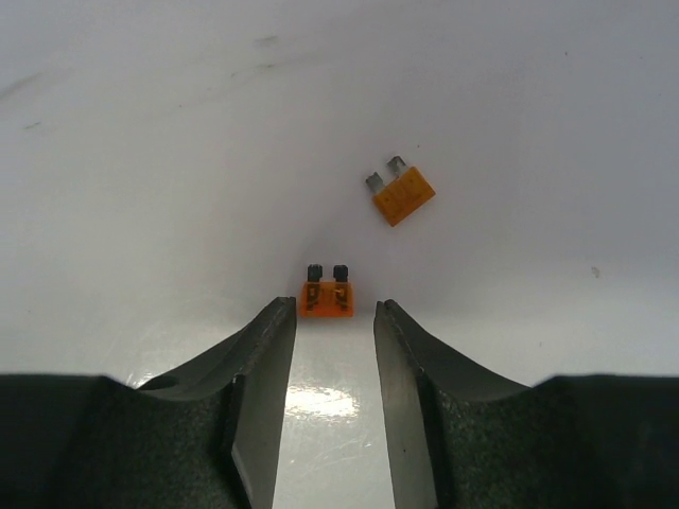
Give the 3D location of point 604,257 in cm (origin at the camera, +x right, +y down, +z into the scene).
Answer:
(9.9, 0.0, 15.6)

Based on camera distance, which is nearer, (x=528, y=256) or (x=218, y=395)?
(x=218, y=395)

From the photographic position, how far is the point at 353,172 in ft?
0.466

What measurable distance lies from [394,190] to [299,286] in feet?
0.157

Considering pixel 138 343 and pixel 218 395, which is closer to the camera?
pixel 218 395

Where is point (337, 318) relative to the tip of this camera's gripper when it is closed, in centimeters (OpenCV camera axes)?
(0.4, 0.5, 0.6)

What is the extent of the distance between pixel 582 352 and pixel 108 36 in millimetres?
203

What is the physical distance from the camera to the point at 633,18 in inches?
5.33

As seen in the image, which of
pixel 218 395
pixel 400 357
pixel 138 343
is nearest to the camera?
pixel 218 395

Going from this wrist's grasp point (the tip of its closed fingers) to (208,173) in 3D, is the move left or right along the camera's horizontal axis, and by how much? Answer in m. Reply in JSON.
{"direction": "left", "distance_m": 0.039}

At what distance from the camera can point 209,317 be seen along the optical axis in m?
0.151

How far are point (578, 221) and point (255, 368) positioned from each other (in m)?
0.130

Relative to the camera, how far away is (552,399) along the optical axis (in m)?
0.036

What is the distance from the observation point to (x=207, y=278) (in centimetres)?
14.8

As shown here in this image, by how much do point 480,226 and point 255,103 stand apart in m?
0.088

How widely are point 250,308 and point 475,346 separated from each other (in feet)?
0.287

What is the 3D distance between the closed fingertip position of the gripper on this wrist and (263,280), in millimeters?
25

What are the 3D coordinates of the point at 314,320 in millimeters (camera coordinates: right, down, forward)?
(-10, 24, 155)

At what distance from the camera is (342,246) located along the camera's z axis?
148 mm

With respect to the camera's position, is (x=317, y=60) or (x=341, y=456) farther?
(x=341, y=456)

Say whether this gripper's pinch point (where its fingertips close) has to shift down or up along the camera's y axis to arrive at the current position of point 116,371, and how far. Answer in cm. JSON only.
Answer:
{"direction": "down", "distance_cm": 2.5}

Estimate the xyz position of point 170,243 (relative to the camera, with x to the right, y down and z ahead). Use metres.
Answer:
(-0.060, -0.005, 0.144)

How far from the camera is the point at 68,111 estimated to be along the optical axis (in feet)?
0.429

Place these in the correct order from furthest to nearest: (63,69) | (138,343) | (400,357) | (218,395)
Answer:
(138,343), (63,69), (400,357), (218,395)

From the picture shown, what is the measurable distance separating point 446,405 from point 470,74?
0.381 feet

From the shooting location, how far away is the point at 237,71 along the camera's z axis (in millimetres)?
131

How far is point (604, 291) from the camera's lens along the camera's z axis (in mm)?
160
